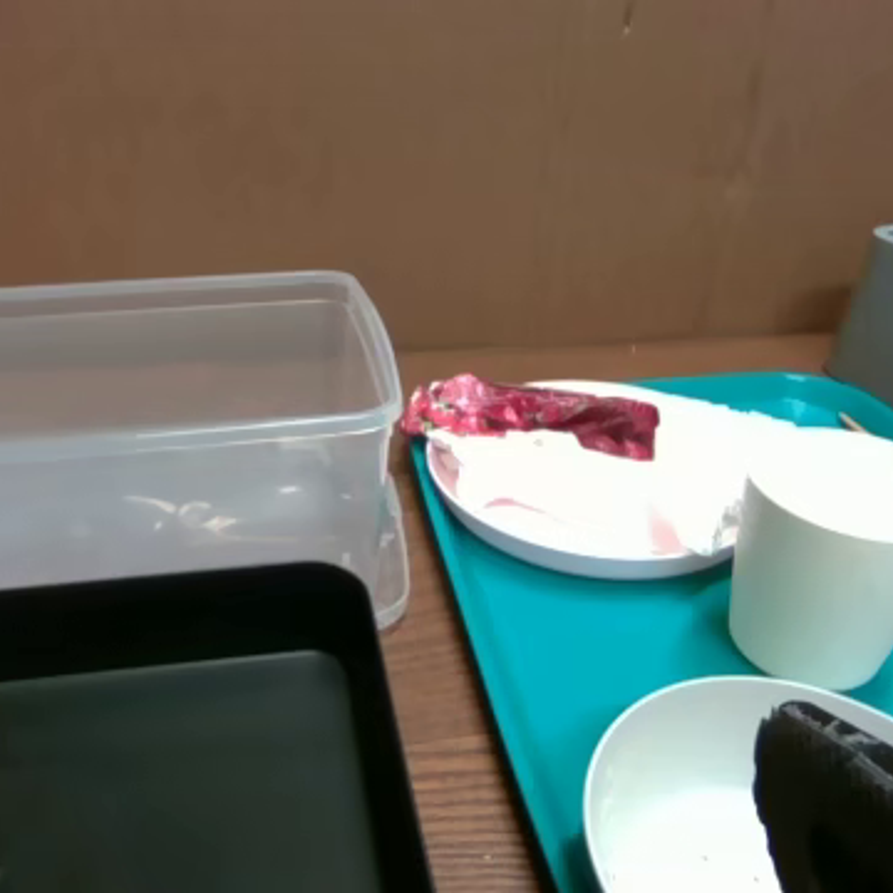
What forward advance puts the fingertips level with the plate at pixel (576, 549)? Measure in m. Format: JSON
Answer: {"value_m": 0.236}
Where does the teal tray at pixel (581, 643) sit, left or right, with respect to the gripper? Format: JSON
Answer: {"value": "right"}
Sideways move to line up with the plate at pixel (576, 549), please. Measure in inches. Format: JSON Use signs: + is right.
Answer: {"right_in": 3.5}
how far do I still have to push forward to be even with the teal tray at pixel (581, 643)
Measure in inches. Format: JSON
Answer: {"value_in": 7.9}
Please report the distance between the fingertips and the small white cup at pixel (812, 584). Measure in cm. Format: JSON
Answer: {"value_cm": 24.4}
